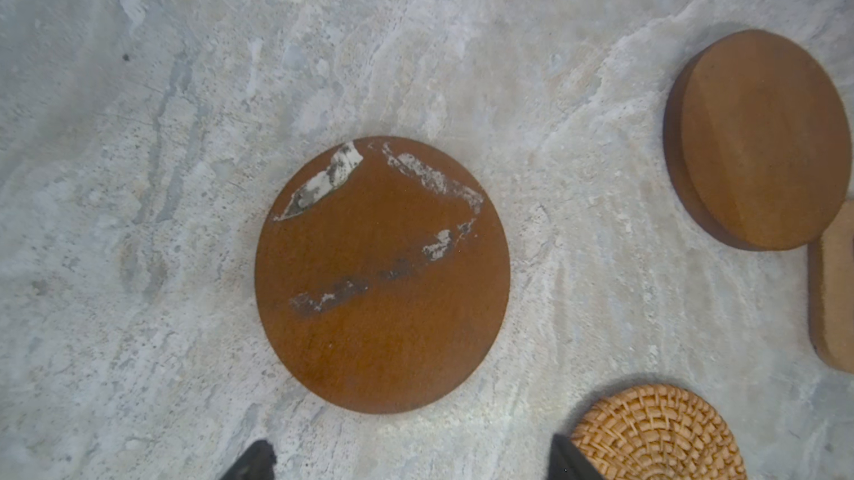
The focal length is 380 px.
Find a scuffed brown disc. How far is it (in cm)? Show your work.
Position in the image: (381, 256)
Endpoints: (255, 274), (509, 274)
Size in the image = 509 - 255 = 254 px
Actual size: about 10.8 cm
Depth = focal length * actual size / size in the image = 380 * 10.8 / 254 = 16.2 cm
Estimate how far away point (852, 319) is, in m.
0.206
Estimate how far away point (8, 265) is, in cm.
14.8
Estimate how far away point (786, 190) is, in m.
0.199
